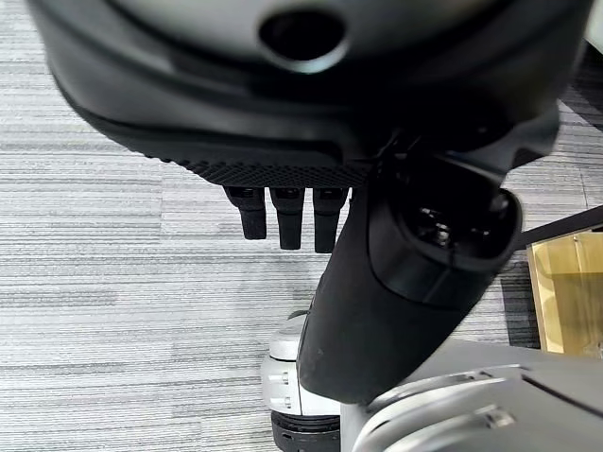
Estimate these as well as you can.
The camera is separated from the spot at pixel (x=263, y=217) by 16.9 cm.
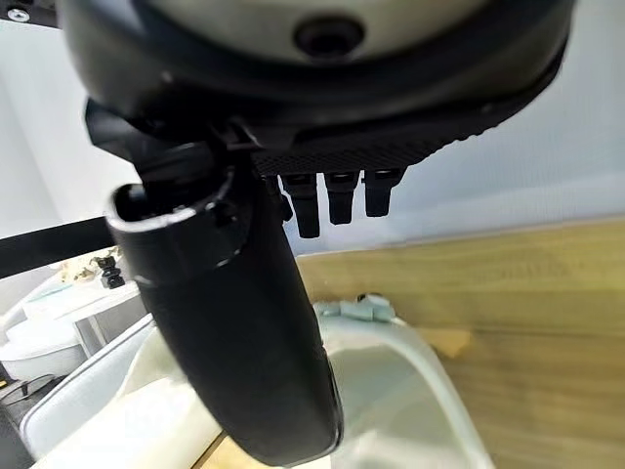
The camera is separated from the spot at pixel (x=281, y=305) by 7.0 cm.
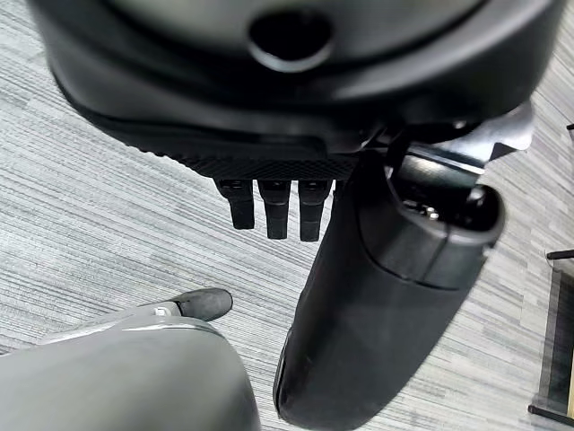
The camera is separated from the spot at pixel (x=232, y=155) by 6.3 cm.
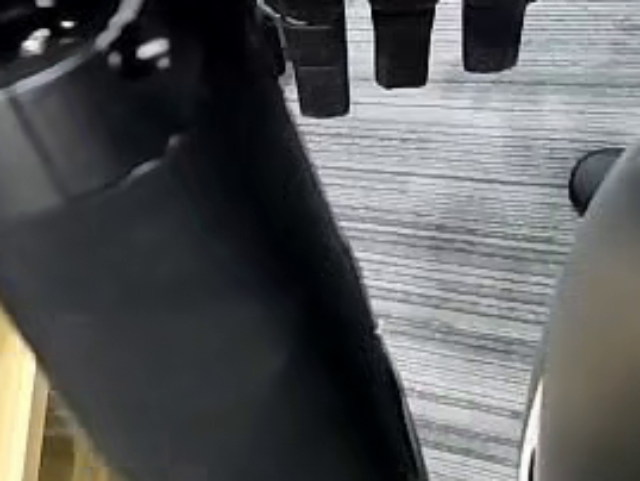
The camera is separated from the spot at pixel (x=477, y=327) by 60.6 cm.
